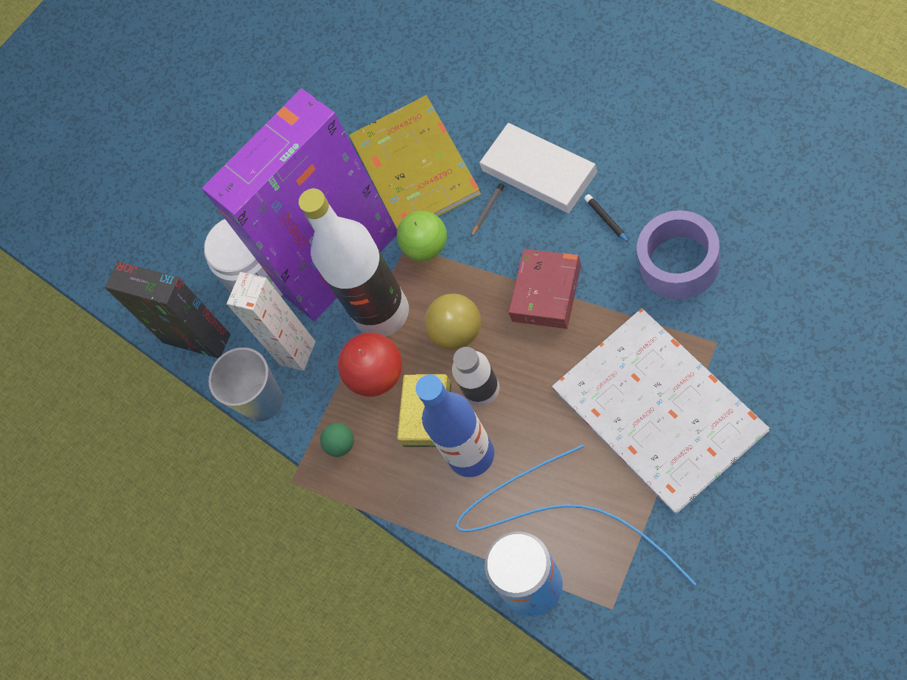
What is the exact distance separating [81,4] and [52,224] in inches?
15.64

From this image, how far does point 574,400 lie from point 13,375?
1.40 metres

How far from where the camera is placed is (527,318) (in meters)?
1.64

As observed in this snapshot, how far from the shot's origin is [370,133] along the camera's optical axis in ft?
5.96

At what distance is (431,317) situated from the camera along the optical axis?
1620mm

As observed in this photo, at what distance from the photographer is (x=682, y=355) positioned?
1588mm

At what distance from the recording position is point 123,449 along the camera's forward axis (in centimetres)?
243.1

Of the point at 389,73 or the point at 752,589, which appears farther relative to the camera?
the point at 389,73

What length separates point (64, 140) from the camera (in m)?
1.95

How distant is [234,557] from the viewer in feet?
7.54

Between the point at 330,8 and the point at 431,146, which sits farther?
the point at 330,8

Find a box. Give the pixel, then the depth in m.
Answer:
(168, 309), 1.597 m

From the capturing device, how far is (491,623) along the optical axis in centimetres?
215.3

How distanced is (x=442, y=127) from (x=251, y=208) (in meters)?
0.41

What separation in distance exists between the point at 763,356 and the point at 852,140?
323 mm

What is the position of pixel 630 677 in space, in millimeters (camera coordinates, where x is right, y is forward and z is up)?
(201, 1459, -382)

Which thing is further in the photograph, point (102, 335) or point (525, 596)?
point (102, 335)

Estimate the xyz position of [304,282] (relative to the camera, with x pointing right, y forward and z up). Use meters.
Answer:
(-0.191, 1.654, 0.074)
